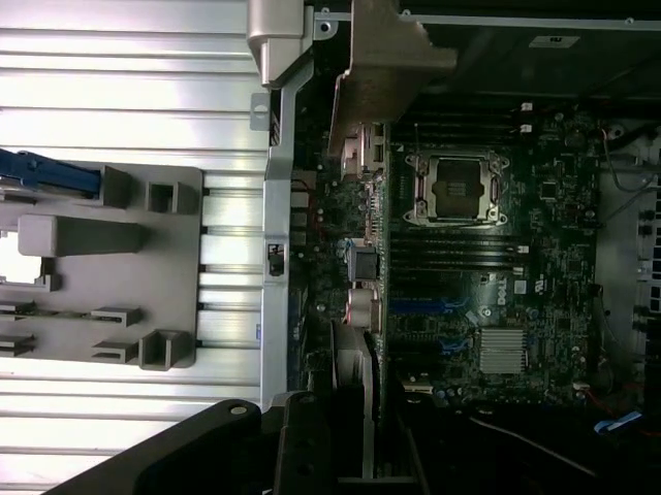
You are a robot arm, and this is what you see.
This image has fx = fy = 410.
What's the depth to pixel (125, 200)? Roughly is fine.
approx. 41 centimetres

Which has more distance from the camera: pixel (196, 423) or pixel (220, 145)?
pixel (220, 145)

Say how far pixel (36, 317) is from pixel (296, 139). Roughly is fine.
approx. 31 centimetres

